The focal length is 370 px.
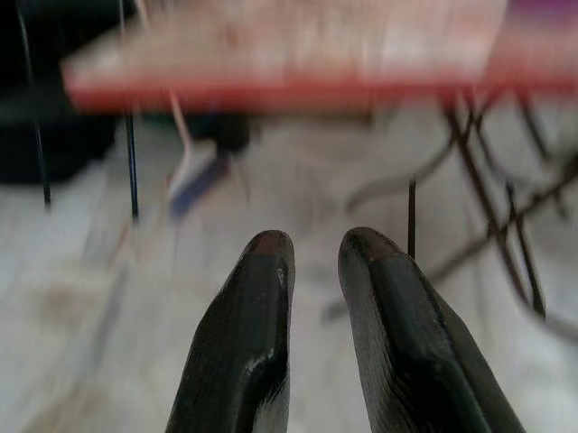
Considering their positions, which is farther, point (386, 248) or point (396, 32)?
point (396, 32)

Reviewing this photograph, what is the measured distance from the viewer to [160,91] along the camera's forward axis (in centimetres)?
27.4

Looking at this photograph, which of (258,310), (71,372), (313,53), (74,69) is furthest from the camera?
(71,372)

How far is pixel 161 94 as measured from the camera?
0.276 m

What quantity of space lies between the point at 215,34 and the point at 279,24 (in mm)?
56

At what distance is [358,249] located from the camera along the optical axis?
0.086 metres

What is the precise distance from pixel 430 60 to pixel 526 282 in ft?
2.511

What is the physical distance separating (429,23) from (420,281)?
0.862 feet

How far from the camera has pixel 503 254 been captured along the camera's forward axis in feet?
2.161

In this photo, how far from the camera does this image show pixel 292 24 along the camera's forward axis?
1.008ft

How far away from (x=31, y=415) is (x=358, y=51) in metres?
1.076

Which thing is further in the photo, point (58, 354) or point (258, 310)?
point (58, 354)

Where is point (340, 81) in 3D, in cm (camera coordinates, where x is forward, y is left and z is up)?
(23.5, -3.2, 8.7)

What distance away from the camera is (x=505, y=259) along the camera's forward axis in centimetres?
66.4

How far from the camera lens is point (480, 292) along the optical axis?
92.7cm

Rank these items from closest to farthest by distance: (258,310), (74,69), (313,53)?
(258,310), (313,53), (74,69)

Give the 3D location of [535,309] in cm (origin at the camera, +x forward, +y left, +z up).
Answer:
(75.4, -50.9, -19.7)

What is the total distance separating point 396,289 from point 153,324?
1.040 metres

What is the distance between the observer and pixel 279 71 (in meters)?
0.244

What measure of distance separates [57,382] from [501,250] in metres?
1.058

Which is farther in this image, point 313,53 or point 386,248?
point 313,53

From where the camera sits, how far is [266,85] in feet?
0.818

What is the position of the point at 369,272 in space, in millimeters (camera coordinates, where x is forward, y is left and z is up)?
(73, -16, -11)
